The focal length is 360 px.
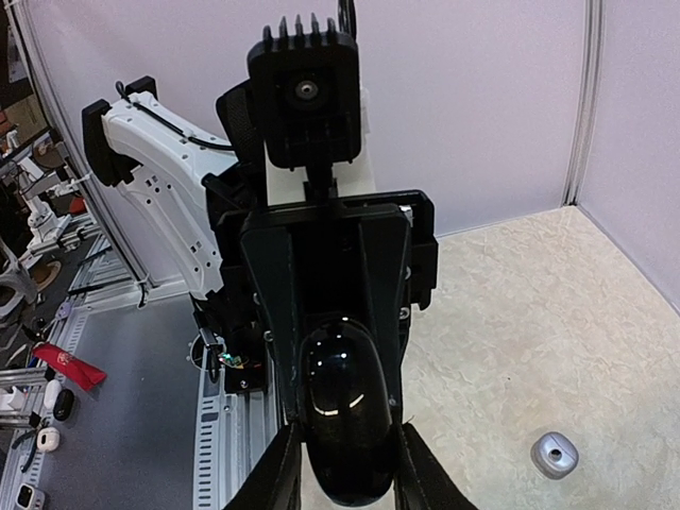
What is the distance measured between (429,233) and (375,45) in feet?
1.57

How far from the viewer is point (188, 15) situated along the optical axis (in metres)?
0.44

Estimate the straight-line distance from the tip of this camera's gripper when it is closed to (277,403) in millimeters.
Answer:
450

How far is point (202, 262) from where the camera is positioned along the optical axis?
0.45 metres

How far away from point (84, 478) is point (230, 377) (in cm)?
31.8

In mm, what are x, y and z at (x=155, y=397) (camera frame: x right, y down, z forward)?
(-310, 241, 519)

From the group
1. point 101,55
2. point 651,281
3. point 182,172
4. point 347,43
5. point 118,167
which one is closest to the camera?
point 347,43

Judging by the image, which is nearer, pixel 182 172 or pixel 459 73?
pixel 182 172

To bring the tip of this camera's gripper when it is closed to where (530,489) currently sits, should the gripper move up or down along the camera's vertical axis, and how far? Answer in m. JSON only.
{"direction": "down", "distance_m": 0.236}

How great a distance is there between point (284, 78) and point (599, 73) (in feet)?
2.54

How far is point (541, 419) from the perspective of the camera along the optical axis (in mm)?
403

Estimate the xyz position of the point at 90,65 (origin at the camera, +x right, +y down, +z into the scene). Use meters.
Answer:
(-0.413, -0.310, 0.442)

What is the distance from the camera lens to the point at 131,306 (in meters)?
0.70

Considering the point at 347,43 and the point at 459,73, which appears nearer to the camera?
the point at 347,43

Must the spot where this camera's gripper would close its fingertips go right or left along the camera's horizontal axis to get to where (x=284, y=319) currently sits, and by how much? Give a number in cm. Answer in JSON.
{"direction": "left", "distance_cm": 2.0}

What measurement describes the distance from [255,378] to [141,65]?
0.53 m

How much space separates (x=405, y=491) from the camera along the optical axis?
0.07 meters

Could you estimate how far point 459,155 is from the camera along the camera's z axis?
66.9 centimetres

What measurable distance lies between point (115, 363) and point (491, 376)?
0.66 meters

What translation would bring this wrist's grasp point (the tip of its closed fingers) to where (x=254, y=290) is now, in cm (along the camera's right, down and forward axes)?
(-3.3, -3.9, 3.7)

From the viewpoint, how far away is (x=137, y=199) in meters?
0.39

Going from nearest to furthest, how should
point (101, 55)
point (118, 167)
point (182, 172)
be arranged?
point (182, 172) < point (118, 167) < point (101, 55)

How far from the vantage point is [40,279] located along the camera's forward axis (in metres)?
2.22

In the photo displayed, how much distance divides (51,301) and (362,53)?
2.57 metres

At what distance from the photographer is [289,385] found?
10.1 cm

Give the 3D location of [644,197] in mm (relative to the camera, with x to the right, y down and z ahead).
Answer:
(589, -109, 528)

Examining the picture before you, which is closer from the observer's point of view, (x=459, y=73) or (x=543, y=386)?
(x=543, y=386)
